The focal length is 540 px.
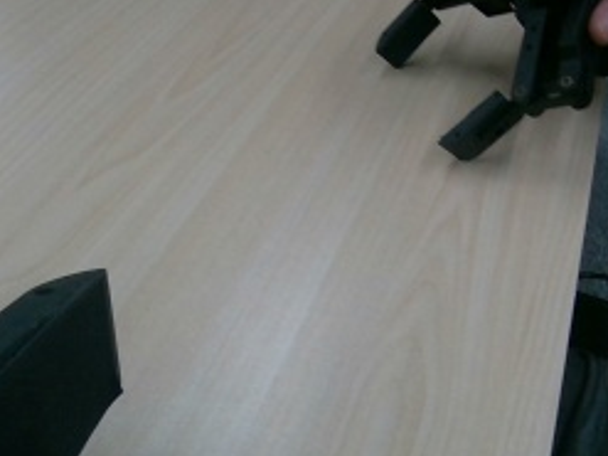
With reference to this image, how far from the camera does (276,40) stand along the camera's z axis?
0.39m

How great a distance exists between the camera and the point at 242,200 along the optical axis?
287 millimetres

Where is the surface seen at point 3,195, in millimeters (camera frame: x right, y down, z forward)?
(-165, -17, 299)

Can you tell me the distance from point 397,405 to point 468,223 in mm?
106

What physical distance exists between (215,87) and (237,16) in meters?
0.09

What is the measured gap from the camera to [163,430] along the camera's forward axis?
210 millimetres

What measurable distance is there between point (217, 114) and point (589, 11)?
0.21 m

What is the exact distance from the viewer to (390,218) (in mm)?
275

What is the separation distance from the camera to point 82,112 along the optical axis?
344 millimetres

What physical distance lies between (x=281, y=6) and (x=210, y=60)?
0.08 m

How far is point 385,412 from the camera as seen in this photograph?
0.686 feet

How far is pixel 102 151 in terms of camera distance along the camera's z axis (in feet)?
1.05

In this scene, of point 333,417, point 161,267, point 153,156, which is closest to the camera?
point 333,417

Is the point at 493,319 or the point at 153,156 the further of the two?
the point at 153,156

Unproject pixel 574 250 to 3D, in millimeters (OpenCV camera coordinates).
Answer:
(132, 11, 255)

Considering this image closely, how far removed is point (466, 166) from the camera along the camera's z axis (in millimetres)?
296

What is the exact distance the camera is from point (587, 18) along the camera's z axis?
0.834 ft

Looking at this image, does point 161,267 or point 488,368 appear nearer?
point 488,368

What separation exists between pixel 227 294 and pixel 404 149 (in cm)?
13.4

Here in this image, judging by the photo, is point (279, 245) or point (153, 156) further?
point (153, 156)

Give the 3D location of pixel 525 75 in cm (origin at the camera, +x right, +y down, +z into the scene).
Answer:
(10.9, -7.5, 26.2)

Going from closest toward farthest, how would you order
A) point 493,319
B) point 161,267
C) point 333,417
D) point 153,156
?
point 333,417
point 493,319
point 161,267
point 153,156

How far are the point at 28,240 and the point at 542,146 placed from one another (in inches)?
11.21
